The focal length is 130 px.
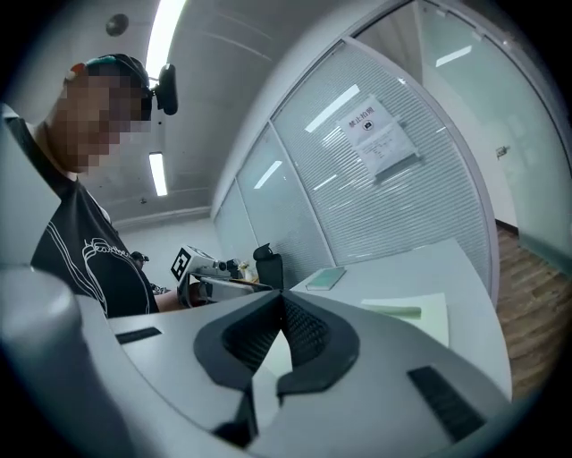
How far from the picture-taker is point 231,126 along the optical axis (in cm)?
202.8

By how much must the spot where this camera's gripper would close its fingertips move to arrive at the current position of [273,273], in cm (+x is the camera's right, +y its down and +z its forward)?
(-12.3, 48.3, 137.8)

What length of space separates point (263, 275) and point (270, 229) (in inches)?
23.36

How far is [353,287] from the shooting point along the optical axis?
0.610 metres

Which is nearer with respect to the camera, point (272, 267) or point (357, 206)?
point (357, 206)

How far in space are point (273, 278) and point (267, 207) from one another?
0.859 m

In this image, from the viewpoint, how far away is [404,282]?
419mm

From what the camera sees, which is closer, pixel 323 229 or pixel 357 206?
pixel 357 206

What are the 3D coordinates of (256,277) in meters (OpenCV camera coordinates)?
(-0.418, 0.785, 1.957)

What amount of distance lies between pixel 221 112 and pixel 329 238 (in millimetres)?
2935

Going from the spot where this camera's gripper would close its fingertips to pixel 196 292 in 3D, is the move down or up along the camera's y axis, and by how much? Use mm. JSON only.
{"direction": "down", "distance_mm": 62}

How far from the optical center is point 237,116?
1.838 metres

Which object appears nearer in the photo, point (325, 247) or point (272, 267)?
point (325, 247)

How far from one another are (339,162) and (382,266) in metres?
0.771

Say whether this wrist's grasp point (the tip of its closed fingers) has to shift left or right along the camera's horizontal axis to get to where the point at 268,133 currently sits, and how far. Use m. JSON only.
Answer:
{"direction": "left", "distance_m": 0.181}

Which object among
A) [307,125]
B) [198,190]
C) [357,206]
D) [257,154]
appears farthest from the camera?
[198,190]

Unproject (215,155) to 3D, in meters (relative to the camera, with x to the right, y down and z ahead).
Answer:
(-1.643, -1.702, 2.817)

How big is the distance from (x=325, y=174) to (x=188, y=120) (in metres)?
2.818

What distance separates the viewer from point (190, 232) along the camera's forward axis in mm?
3626

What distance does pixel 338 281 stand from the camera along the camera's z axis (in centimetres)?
77.0

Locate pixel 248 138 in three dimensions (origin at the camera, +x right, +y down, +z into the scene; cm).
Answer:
(-52.4, -126.7, 170.9)

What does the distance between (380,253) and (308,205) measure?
27.46 inches

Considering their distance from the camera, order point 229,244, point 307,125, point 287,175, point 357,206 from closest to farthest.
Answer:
point 357,206 → point 307,125 → point 287,175 → point 229,244

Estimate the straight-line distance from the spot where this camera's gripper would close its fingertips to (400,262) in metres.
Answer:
0.810

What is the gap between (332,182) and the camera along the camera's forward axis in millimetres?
999

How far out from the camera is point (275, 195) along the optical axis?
5.016 ft

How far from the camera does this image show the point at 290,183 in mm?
1321
